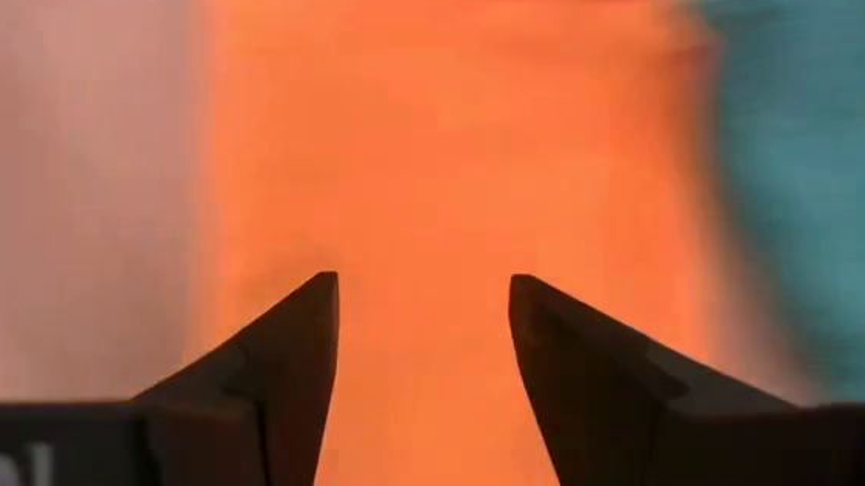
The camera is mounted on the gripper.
TCP move to the teal towel located at (x=793, y=19) (L/R, U/D, F/B): 12.7 cm to the right / 5.8 cm up / 8.6 cm forward
hand move to the orange towel located at (x=451, y=134): 1.0 cm to the right / 2.1 cm up / 6.7 cm forward
